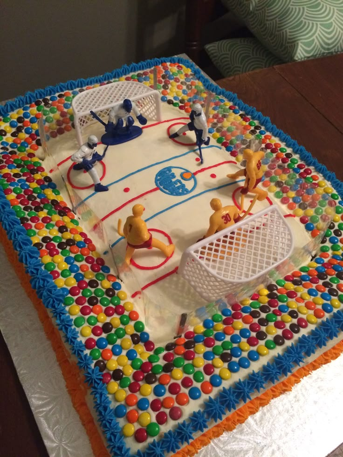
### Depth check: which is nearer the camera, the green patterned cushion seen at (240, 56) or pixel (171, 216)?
Pixel (171, 216).

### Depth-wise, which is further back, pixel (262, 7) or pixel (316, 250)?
Pixel (262, 7).

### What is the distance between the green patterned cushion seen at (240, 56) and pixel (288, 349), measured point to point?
85.2cm.

